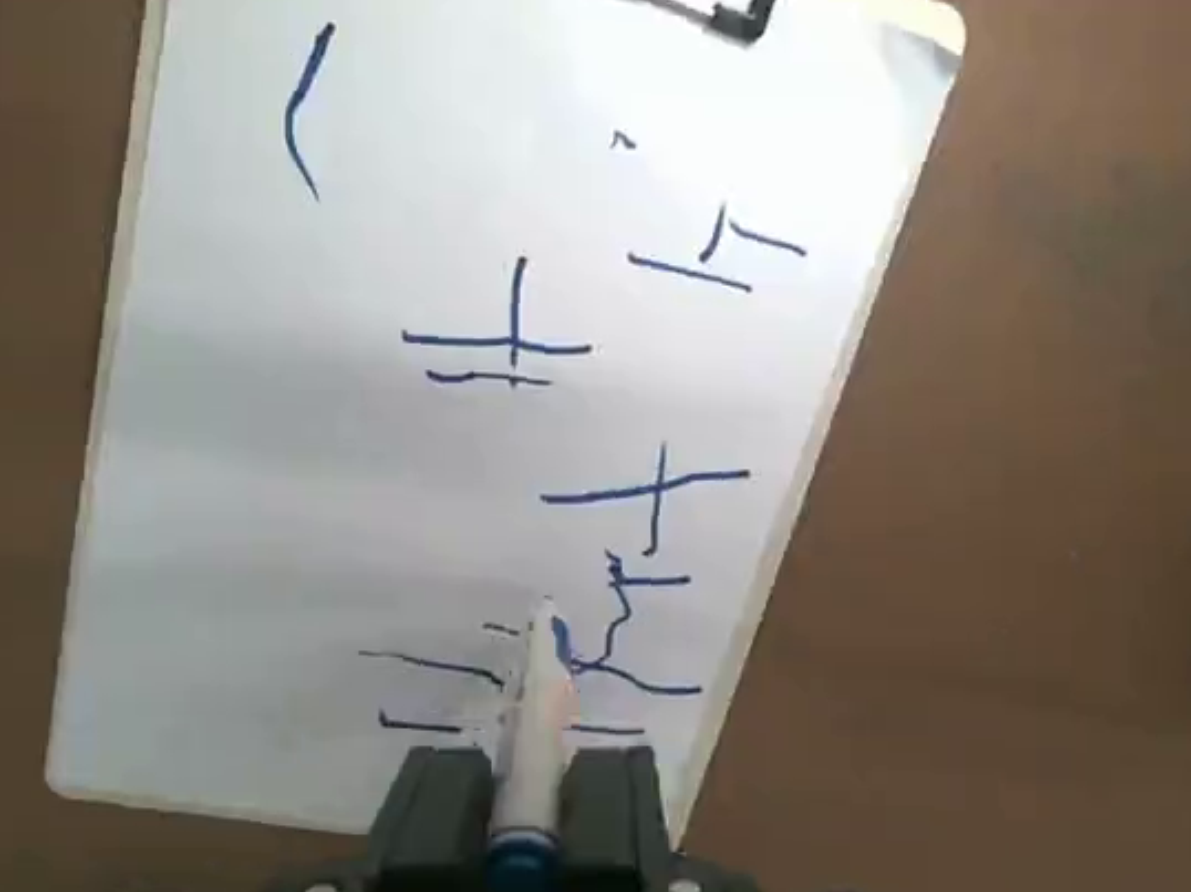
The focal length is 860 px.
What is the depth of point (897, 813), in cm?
34.2
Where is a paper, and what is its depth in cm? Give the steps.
Location: (499, 271)
Edges: (105, 344), (820, 441)
Span in pixels = √((820 − 105)² + (441 − 344)²) = 722 px
Physical span ≈ 22.0 cm
Distance from the camera = focal length × physical span / span in pixels = 860 × 22.0 / 722 = 26.2 cm
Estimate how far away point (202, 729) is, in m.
0.281
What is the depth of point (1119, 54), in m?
0.265
